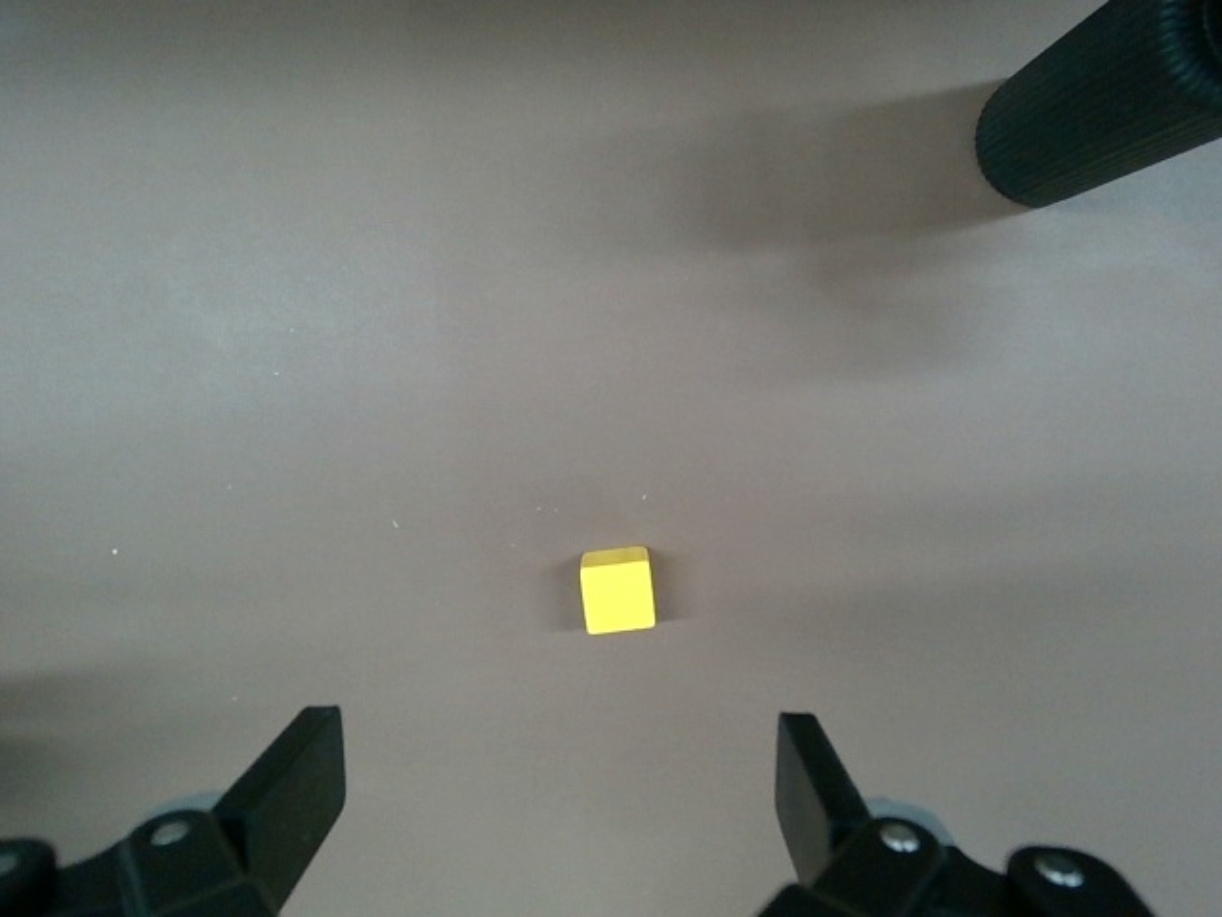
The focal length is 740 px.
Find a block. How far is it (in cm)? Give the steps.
Pixel: (617, 589)
Endpoints: (612, 549), (622, 631)
Span in pixels = sqrt((622 - 612)**2 + (631 - 549)**2) = 83 px
Physical span ~ 5.9 cm
Depth = focal length * physical span / span in pixels = 740 * 5.9 / 83 = 52.6 cm
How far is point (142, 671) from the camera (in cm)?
58.1
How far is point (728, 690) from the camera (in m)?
0.582
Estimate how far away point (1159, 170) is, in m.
0.534
